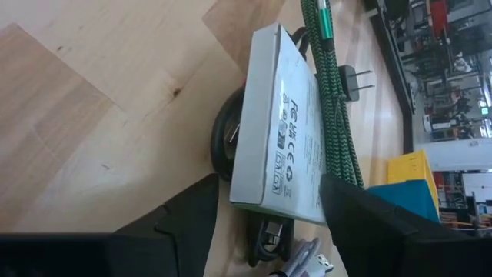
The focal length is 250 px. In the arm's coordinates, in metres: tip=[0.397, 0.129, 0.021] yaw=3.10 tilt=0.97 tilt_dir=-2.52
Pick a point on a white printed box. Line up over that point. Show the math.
White printed box: pixel (280, 131)
Spot straight below the gripper: (270, 182)
Gap right in the picture ≈ -0.005 m, ignoring height (the point only appears right of the landing spot because of the viewpoint)
Gap up in the picture ≈ 0.021 m
Picture right, in the arm's axes = (cos(yaw), sin(yaw)) = (cos(3.10), sin(3.10)) = (-0.999, 0.042)
Picture up, in the arm's axes = (-sin(yaw), cos(yaw)) = (-0.042, -0.999)
Move = gap right × picture right + gap up × picture up = -0.005 × (-0.999, 0.042) + 0.021 × (-0.042, -0.999) = (0.004, -0.021) m
New position = tip + move = (0.397, 0.129) + (0.004, -0.021) = (0.401, 0.108) m
Length of the move = √(0.004² + (-0.021)²) = 0.021 m
Lined up before moving (within 0.02 m)? 0.021 ≥ 0.02, so no
